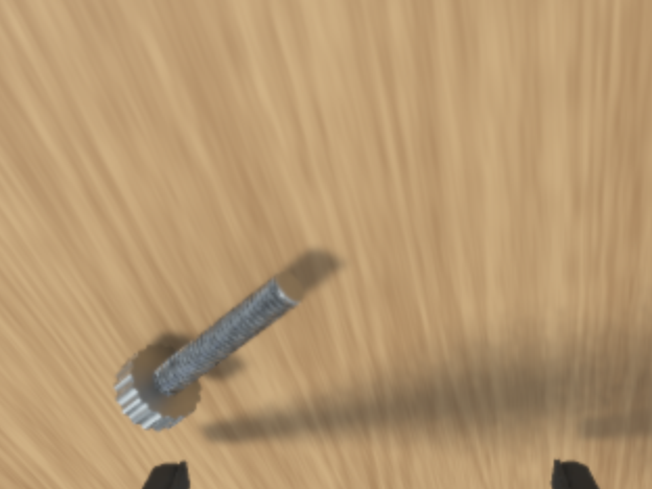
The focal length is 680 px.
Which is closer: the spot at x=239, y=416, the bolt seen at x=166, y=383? the bolt seen at x=166, y=383
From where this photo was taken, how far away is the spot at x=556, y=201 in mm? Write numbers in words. one hundred one millimetres
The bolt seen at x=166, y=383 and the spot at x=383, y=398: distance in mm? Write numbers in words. forty-two millimetres
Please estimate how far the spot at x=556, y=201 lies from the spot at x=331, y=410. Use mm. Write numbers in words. sixty-four millimetres
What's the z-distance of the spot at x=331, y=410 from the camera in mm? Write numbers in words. one hundred thirty-eight millimetres
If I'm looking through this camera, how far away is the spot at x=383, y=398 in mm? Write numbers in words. one hundred thirty-five millimetres
